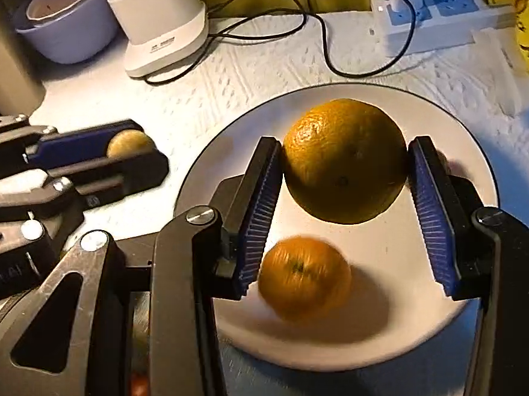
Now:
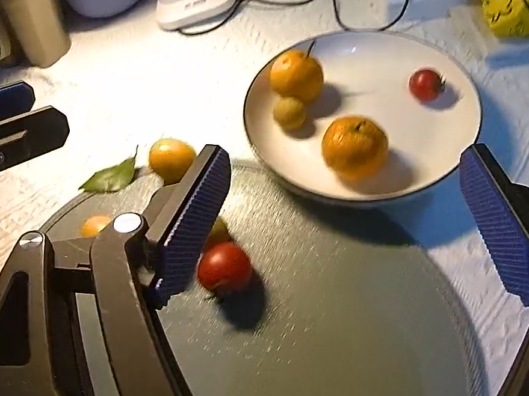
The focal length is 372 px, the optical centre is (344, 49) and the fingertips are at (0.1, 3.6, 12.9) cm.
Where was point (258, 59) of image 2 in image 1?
[221, 119]
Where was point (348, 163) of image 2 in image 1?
[287, 309]
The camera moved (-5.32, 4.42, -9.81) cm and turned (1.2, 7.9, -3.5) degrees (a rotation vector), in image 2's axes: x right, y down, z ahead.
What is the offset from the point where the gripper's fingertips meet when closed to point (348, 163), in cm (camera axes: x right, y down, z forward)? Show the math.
Same point in image 1: (287, 309)
Lens distortion: too large to triangulate
Estimated depth ≈ 22.5 cm
Right of the camera ≈ 0.3 cm
Down from the camera ≈ 7.2 cm
Offset = (right, down, depth) - fingertips = (0.3, 7.2, 22.5) - (0.1, 3.6, 12.9) = (0.2, 3.6, 9.6) cm
Between the fingers? no
